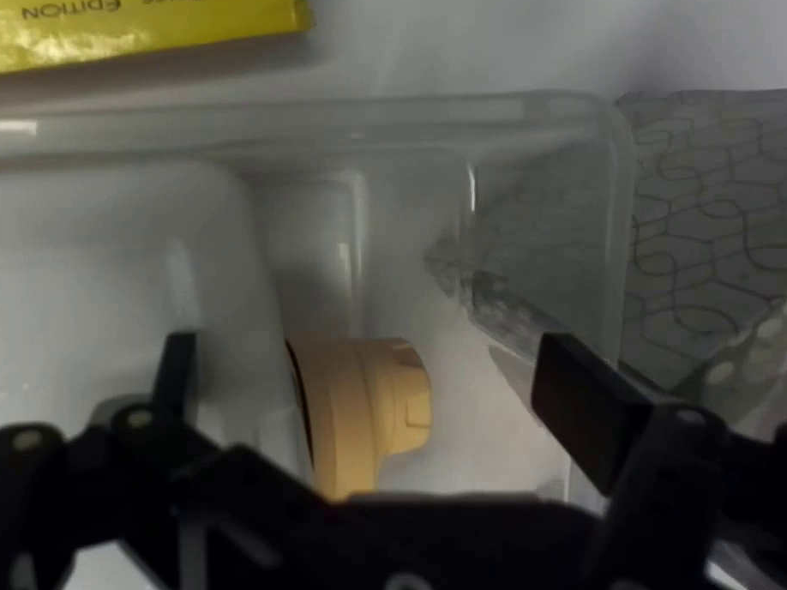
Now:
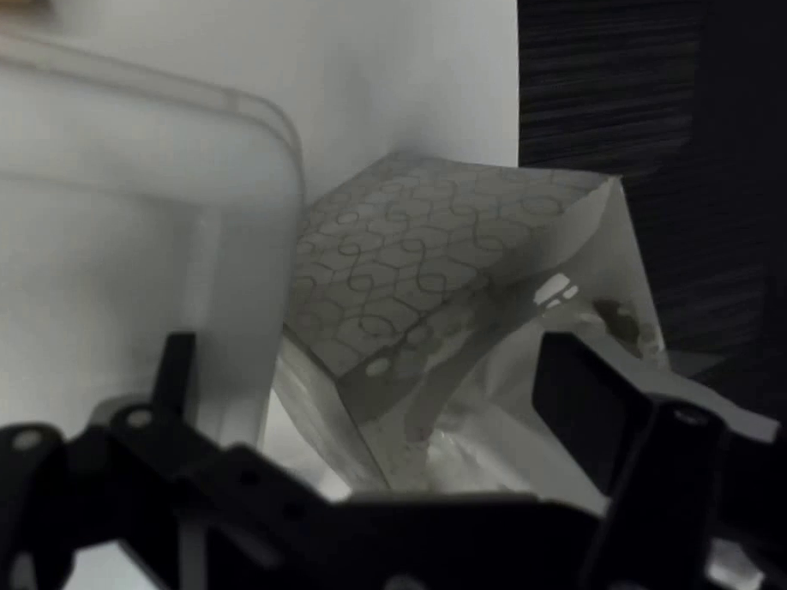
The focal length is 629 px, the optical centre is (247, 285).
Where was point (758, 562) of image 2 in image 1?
on the gripper
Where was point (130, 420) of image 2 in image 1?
on the gripper
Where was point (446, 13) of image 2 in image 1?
out of view
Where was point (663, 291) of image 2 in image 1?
out of view
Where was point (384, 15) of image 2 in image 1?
out of view
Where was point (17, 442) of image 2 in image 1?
on the gripper
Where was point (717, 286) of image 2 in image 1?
out of view
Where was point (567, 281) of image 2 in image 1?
out of view
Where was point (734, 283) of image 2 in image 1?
out of view
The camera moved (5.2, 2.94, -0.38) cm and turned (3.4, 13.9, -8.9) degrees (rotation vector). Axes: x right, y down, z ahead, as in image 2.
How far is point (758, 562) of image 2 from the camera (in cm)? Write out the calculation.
Match in image 1: it moves with the camera, so can't triangulate
Depth by eye ~ 11.4 cm
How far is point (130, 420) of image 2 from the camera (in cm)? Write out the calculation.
Match in image 1: it moves with the camera, so can't triangulate
Depth by eye ~ 11.3 cm
